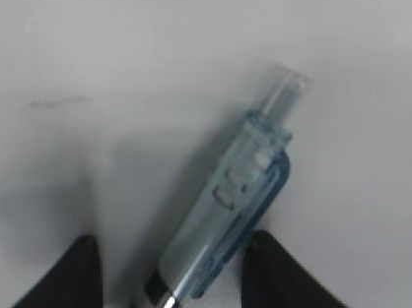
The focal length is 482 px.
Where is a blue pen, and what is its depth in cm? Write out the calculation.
Location: (224, 215)
Endpoints: (178, 228), (230, 259)
Span in the image = √((230 − 178)² + (259 − 228)²) = 61 px
True span ≈ 1.4 cm
Distance from the camera = focal length × true span / span in the image = 482 × 1.4 / 61 = 11.1 cm
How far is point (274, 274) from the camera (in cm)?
9.5
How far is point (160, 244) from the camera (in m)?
0.118
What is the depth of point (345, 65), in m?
0.099
